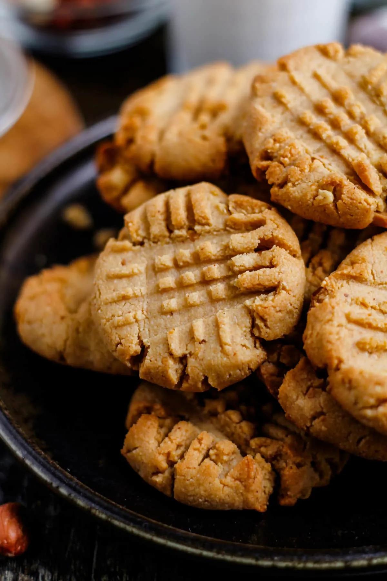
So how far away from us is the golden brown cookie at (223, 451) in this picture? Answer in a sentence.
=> From the lens, the golden brown cookie at (223, 451) is about 10.6 in away.
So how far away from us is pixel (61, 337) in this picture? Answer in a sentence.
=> The distance between the camera and pixel (61, 337) comes out to 11.7 in.
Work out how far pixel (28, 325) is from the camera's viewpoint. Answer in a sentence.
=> The z-distance from the camera to pixel (28, 325) is 11.9 in.
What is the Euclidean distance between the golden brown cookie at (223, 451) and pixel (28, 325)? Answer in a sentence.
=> From the golden brown cookie at (223, 451) to pixel (28, 325) it is 3.1 in.
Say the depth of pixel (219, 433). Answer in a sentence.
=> The image puts pixel (219, 433) at a depth of 10.9 in.
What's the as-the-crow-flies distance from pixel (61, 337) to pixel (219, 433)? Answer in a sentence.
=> The estimated distance from pixel (219, 433) to pixel (61, 337) is 2.3 in.
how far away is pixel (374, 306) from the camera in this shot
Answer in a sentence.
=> The distance between the lens and pixel (374, 306) is 10.2 in.
